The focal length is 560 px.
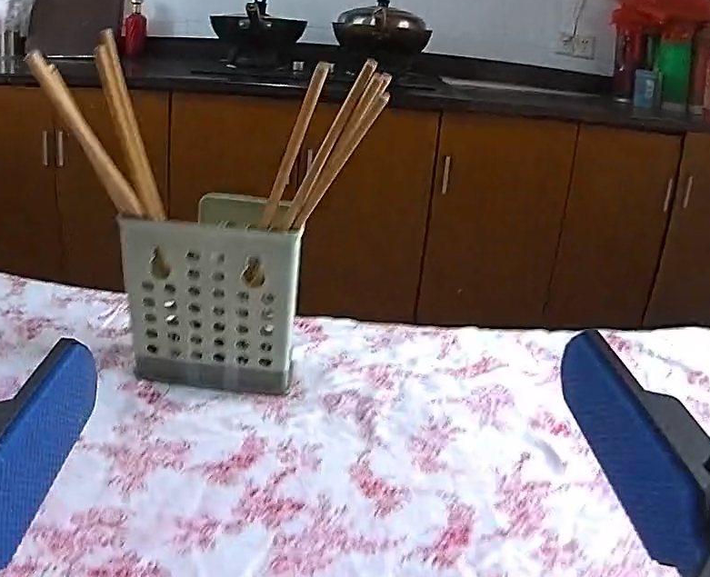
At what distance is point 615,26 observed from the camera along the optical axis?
1.859m

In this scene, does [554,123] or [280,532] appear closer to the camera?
[280,532]

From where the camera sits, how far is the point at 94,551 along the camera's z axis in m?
0.275

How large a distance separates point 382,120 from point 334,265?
45.0 cm

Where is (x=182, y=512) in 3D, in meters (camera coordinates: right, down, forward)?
(-0.103, 0.143, 0.318)

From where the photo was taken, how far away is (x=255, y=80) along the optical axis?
1447 mm

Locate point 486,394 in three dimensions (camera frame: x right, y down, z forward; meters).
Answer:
(0.113, 0.095, 0.473)

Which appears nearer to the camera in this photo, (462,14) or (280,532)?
(280,532)

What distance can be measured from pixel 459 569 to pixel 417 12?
6.410ft

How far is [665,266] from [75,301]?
174.2cm

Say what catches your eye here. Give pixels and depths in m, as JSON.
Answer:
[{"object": "holder", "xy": [212, 296], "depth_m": 0.404}, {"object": "tablecloth", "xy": [331, 541], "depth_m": 0.315}]

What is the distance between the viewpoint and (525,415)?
0.449 meters

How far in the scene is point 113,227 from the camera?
1.598 m

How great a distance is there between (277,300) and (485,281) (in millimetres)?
1353

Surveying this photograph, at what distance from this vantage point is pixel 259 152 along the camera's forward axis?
1507 mm

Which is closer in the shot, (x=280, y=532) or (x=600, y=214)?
(x=280, y=532)

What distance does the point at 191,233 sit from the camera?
0.377 m

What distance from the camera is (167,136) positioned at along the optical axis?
1.483 m
